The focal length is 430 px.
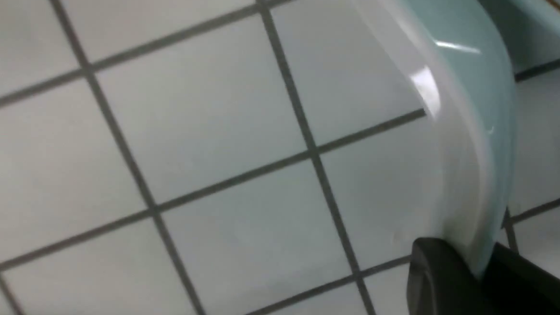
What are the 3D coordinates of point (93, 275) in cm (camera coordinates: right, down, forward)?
(-5.1, 3.2, 12.0)

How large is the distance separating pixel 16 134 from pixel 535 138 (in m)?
0.141

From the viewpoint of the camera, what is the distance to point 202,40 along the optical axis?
110 millimetres

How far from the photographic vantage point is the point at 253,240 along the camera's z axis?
4.82 inches

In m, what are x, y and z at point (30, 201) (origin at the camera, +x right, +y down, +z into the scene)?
(-0.065, 0.011, 0.114)

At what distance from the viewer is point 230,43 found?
0.111 metres

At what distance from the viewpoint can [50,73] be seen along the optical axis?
0.353ft

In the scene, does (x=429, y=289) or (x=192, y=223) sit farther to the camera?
(x=192, y=223)

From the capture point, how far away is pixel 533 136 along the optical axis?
126 millimetres

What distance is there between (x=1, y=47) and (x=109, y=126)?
0.030 m

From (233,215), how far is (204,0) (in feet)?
0.185

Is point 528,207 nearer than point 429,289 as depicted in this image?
No

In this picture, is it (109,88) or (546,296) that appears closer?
(546,296)

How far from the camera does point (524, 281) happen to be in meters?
0.093

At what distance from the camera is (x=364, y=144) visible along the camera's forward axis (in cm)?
11.7

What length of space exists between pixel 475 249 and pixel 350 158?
0.039 m

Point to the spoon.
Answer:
(466, 130)

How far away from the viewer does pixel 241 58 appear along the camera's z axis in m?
0.112
